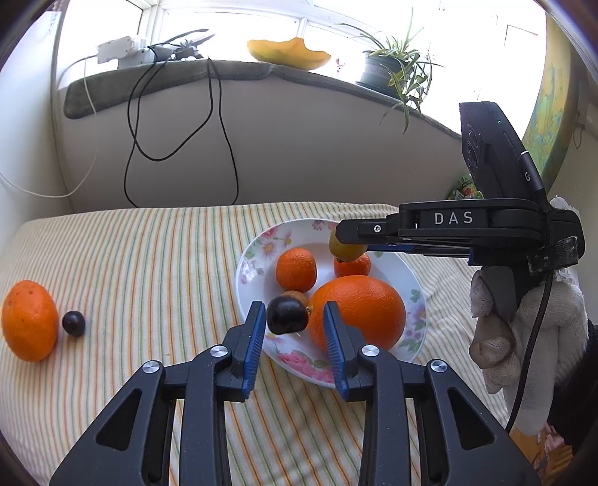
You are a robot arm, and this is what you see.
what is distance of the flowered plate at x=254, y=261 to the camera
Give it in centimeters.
Around 19.8 centimeters.
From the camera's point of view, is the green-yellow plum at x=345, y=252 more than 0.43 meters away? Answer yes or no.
No.
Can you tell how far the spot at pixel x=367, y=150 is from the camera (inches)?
Around 19.8 inches.
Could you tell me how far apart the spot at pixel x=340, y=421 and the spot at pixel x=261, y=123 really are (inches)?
Around 18.3 inches.
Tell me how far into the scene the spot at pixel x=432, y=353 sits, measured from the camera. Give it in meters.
Around 0.184 meters.
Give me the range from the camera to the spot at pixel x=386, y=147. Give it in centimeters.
Around 50.8 centimeters.
